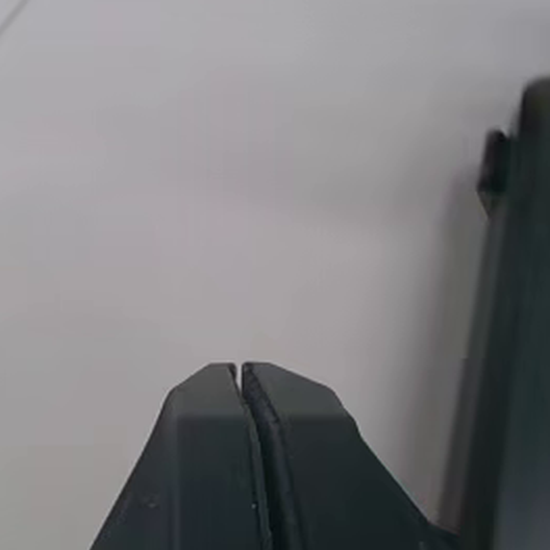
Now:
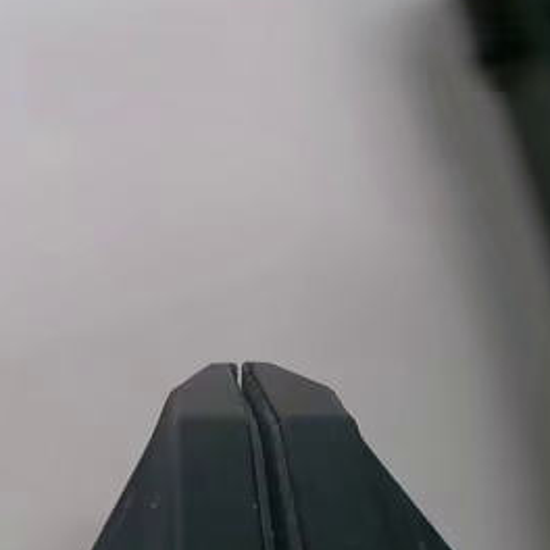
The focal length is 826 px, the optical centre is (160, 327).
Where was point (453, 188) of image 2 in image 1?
[437, 270]
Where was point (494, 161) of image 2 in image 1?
[464, 265]
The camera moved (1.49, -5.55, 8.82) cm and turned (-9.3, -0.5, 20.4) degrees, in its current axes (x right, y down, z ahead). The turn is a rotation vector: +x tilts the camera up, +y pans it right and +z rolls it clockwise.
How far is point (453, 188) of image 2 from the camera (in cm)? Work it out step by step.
Same point in image 1: (437, 270)
Lens distortion: small
Corrected for the turn = (437, 270) rotated by (9.3, 0.5, -20.4) degrees = (392, 36)
Parallax in y = 36 − 188 = -152 px
Pixels from centre = 36 − 327 = -291 px
Depth = (focal length × move down − pixels from centre × move ahead) / parallax = (826 × (-5.55) − (-291) × 8.82) / (-152) = (-4584.3 − (-2566.62)) / (-152) = -2017.68 / (-152) = 13.3 cm
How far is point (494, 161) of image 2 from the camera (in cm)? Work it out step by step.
Same point in image 1: (464, 265)
Lens distortion: small
Corrected for the turn = (464, 265) rotated by (9.3, 0.5, -20.4) degrees = (417, 21)
Parallax in y = 21 − 161 = -140 px
Pixels from centre = 21 − 327 = -306 px
Depth = (focal length × move down − pixels from centre × move ahead) / parallax = (826 × (-5.55) − (-306) × 8.82) / (-140) = (-4584.3 − (-2698.92)) / (-140) = -1885.38 / (-140) = 13.5 cm
